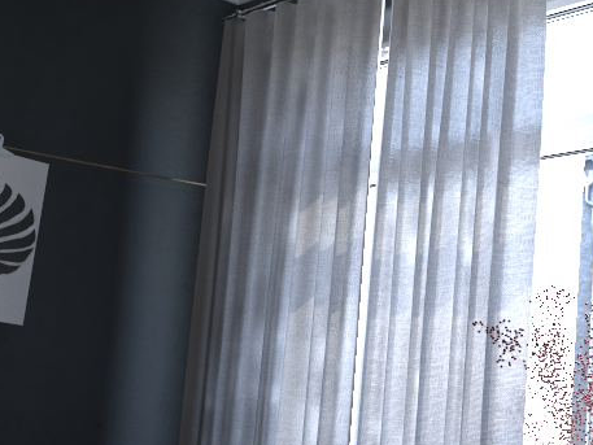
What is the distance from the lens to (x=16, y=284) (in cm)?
402

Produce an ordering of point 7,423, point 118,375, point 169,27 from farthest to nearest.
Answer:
1. point 169,27
2. point 118,375
3. point 7,423

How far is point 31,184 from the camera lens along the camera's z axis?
410 cm

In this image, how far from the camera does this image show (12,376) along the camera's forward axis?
161 inches

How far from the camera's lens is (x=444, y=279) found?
11.0 feet

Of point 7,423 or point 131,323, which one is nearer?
point 7,423

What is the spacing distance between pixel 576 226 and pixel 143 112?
1825mm

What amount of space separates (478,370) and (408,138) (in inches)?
31.3

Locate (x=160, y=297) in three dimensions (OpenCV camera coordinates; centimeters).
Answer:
(-52, 29, 449)

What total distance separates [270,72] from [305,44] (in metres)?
0.25

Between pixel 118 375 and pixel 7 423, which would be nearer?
pixel 7 423

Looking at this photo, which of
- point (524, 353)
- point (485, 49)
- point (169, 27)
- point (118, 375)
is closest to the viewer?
point (524, 353)

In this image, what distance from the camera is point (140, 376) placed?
441cm

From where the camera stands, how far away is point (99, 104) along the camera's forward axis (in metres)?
4.41

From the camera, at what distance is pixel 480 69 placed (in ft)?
11.1

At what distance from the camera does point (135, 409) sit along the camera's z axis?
14.4ft

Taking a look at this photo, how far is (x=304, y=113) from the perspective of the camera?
4.11 metres

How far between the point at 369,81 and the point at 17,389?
1620mm

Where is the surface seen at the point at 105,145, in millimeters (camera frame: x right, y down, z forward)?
(-703, -282, 4412)

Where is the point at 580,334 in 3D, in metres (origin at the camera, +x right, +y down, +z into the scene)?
(0.86, 0.34, 3.41)

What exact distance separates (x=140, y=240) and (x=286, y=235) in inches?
27.2

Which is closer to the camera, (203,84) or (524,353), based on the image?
(524,353)

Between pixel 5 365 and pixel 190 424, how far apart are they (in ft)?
2.22
